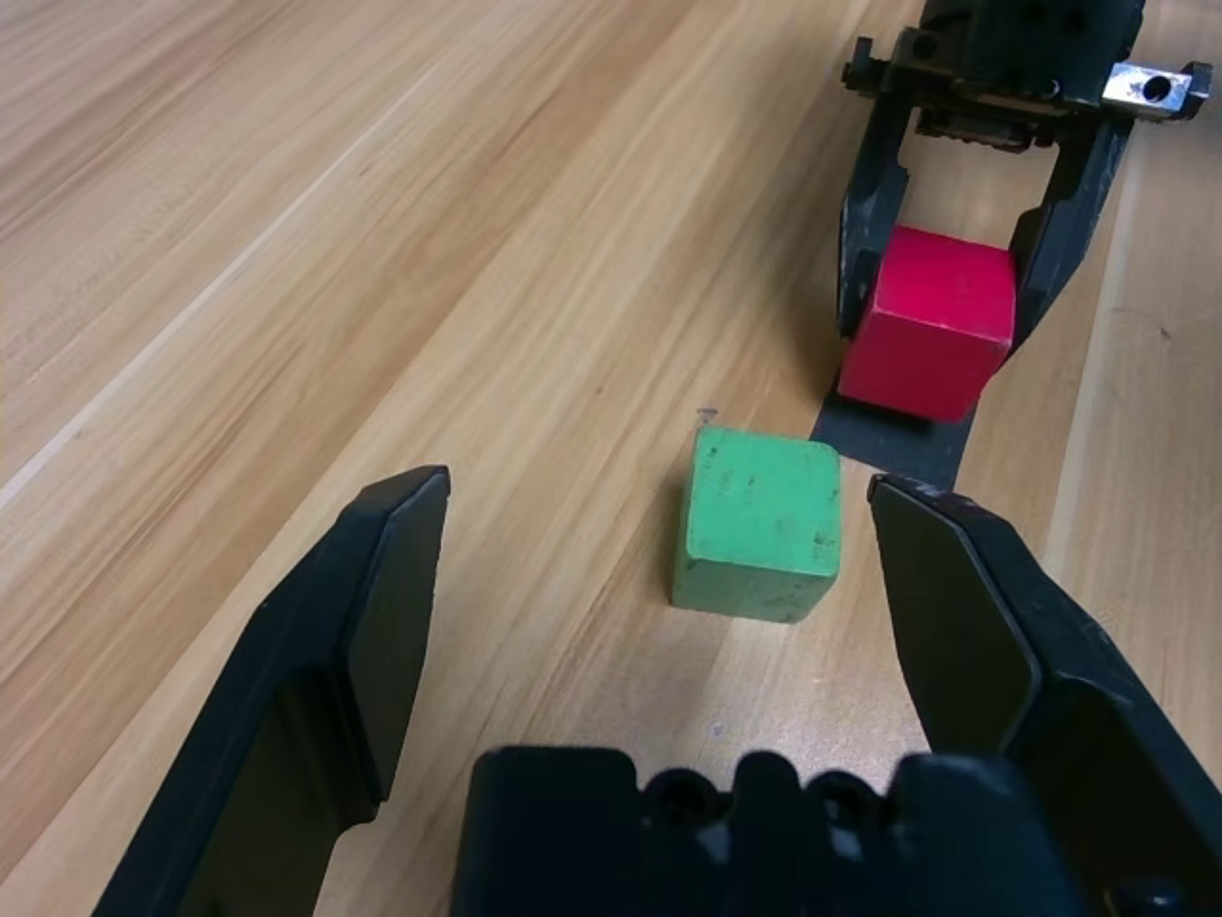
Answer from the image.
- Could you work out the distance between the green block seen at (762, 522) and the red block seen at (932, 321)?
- 78 millimeters
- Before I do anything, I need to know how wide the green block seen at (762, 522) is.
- 41 millimeters
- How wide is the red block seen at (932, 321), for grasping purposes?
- 42 millimeters
